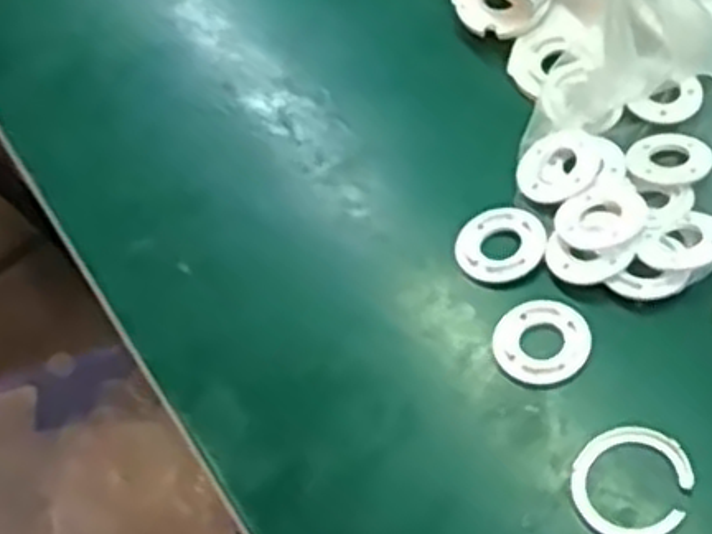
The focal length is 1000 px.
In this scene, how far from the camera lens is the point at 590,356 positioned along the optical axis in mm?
448

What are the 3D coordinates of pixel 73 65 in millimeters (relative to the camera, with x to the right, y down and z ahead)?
(-156, -116, 641)

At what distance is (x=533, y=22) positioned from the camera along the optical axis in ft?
1.895

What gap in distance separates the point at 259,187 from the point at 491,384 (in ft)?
0.593

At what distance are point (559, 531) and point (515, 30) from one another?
0.987 feet

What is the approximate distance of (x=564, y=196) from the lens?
19.63 inches

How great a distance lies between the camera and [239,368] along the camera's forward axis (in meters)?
0.487

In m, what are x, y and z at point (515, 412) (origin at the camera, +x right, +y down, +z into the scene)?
(0.071, 0.065, 0.441)

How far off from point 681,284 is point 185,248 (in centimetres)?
25.0

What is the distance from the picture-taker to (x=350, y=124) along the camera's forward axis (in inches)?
22.84

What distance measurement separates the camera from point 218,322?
0.506 m

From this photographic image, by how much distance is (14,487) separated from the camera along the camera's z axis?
1197 millimetres

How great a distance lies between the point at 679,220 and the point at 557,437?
0.132 metres

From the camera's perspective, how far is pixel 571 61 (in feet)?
1.807

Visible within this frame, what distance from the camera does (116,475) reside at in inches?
46.76

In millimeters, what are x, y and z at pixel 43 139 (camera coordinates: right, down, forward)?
(-163, -68, 604)

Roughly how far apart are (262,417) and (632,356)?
16.8 centimetres
